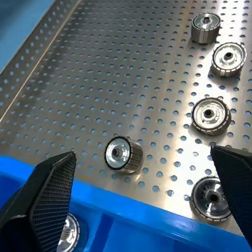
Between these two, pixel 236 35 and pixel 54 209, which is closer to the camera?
pixel 54 209

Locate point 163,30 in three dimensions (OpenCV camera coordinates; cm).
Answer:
(6.3, -16.3, 35.2)

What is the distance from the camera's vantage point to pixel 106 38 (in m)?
0.385

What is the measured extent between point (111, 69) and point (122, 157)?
0.171m

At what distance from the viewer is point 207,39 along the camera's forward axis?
0.305 meters

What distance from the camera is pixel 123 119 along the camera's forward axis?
11.33 inches

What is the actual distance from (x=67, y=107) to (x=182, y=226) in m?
0.250

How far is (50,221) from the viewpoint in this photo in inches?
2.79

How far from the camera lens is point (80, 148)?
0.923 feet

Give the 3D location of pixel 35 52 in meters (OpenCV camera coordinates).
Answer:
(-0.171, -0.139, 0.389)

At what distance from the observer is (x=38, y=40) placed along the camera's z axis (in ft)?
1.287

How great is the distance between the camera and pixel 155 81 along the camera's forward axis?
12.08 inches

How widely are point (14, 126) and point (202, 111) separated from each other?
0.286 m

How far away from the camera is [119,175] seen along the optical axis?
0.248 metres

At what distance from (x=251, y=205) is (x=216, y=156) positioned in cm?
3.2

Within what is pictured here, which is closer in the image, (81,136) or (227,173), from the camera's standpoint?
(227,173)

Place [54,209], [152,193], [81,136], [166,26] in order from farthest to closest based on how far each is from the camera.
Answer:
[166,26]
[81,136]
[152,193]
[54,209]

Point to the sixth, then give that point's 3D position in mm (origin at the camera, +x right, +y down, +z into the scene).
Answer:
(123, 154), at (-3, 33, 235)
